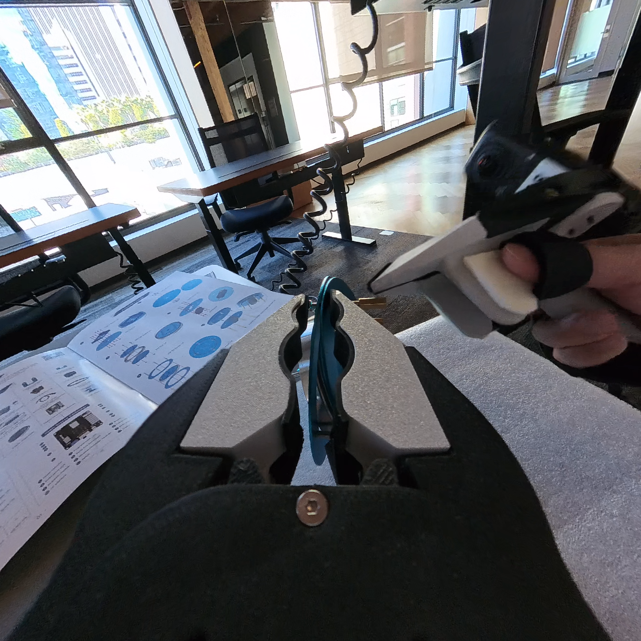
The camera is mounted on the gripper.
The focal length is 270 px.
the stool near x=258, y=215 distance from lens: 1.839 meters
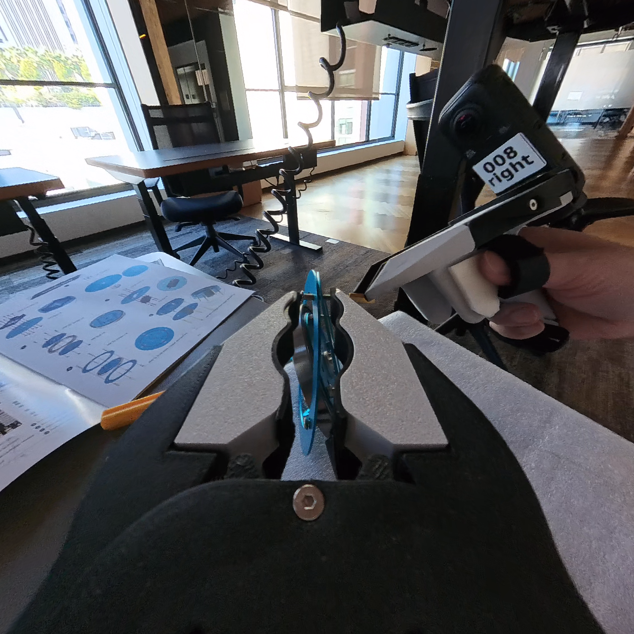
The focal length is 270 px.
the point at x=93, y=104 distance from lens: 2.454 meters
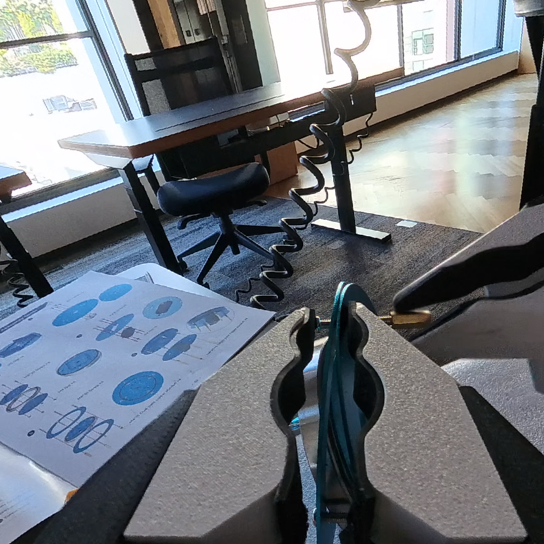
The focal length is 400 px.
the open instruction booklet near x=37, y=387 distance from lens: 0.359 meters
